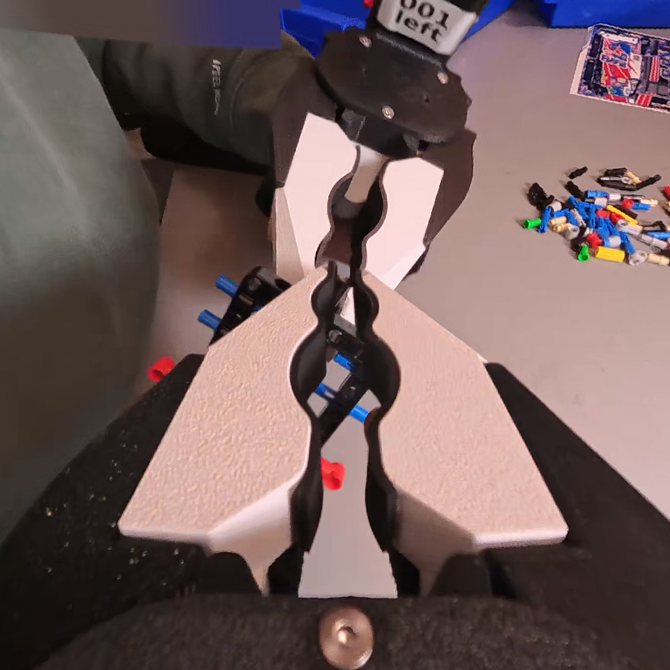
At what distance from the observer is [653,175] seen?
35.3cm

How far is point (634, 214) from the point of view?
0.322 metres

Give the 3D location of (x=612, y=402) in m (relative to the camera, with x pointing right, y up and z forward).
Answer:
(0.150, -0.035, 0.246)

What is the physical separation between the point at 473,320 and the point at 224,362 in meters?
0.213

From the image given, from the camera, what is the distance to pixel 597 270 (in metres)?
0.298

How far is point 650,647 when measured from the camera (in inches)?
2.09

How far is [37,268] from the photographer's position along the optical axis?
191 mm

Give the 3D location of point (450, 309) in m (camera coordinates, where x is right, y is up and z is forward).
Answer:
(0.072, 0.017, 0.283)

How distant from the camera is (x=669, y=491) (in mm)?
219

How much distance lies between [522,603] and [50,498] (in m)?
0.065

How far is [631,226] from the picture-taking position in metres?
0.312

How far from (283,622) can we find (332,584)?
0.167 m

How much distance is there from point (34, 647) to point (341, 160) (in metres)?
0.175

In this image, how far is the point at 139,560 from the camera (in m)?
0.063

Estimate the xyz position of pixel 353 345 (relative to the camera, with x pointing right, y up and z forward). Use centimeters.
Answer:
(0.6, -0.3, 15.0)

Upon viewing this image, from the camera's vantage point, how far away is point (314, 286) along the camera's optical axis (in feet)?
0.389
